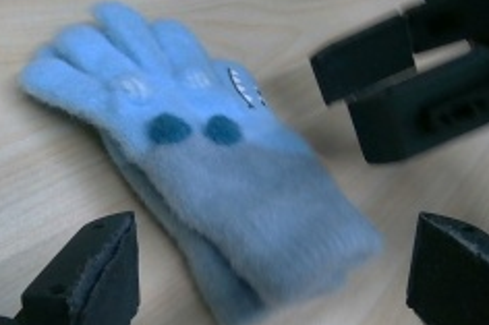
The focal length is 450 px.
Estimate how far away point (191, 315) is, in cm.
14.0
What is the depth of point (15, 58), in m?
0.158
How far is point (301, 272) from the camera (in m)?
0.135
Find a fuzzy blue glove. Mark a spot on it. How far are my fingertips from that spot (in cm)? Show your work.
Where the fingertips would meet: pixel (277, 241), depth ≈ 11.2 cm
Fuzzy blue glove: pixel (228, 179), depth ≈ 14.2 cm
Ahead = object depth − fingertip depth = 14.2 − 11.2 = 3.0 cm
Right of the fingertips ≈ -1.2 cm
Down from the fingertips ≈ -1.8 cm
Distance = √(ahead² + right² + down²) = √(3.0² + (-1.2)² + (-1.8)²) = 3.7 cm
